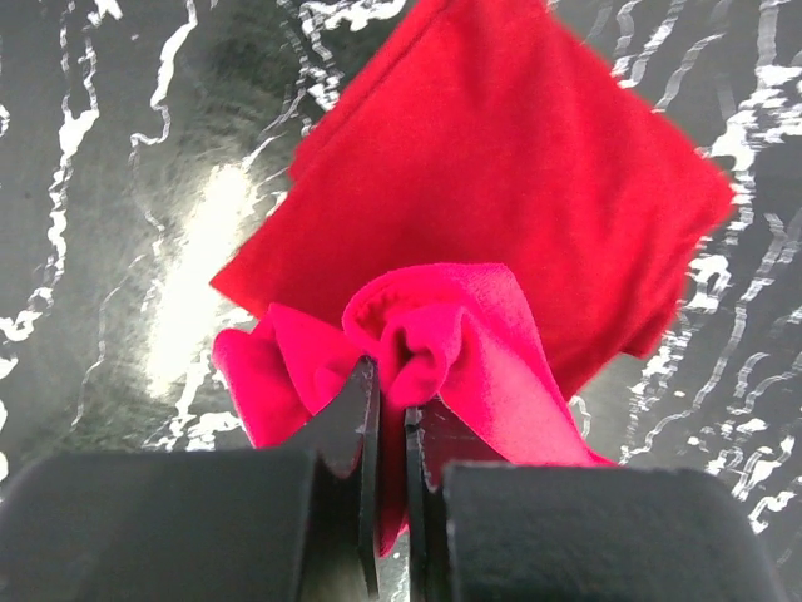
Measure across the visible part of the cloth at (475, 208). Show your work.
Physical size ≈ 25.7 cm
Opposite edges: (329, 114), (663, 328)
Size in pixels = sqrt((663 - 329)^2 + (328 - 114)^2) = 397 px
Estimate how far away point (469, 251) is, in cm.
29.9
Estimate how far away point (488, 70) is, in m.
0.27
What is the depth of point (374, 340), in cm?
12.0
